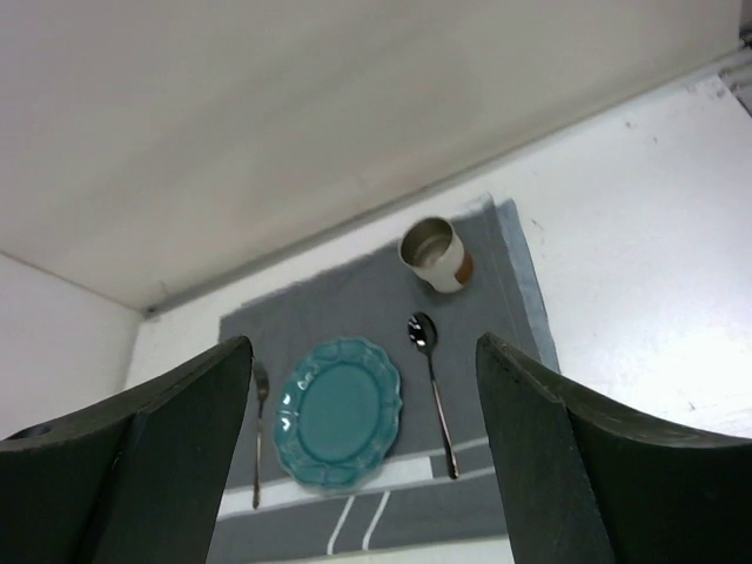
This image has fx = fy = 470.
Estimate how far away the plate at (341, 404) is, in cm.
63.2
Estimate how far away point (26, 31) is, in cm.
53.7
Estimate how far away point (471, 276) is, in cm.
61.9
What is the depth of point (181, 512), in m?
0.098
